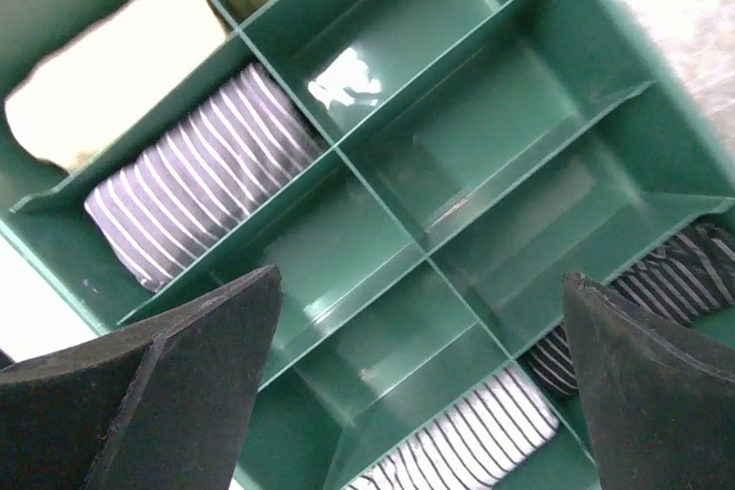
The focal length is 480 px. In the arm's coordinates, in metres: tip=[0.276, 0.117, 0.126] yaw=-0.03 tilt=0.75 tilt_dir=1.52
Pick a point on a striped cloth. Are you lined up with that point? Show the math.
Striped cloth: at (173, 201)
Going straight down, the gripper lands at: (421, 241)
Error right in the image ≈ -0.107 m
Error up in the image ≈ 0.020 m
Image right, in the arm's axes = (cos(yaw), sin(yaw)) = (cos(-0.03), sin(-0.03)) = (1.000, -0.030)
Image up, in the arm's axes = (-sin(yaw), cos(yaw)) = (0.030, 1.000)
Move = error right × image right + error up × image up = -0.107 × (1.000, -0.030) + 0.020 × (0.030, 1.000) = (-0.106, 0.023) m
New position = tip + move = (0.276, 0.117) + (-0.106, 0.023) = (0.170, 0.140) m
Distance to move = √((-0.106)² + 0.023²) = 0.108 m
Lined up (within 0.02 m)? 0.108 ≥ 0.02, so no
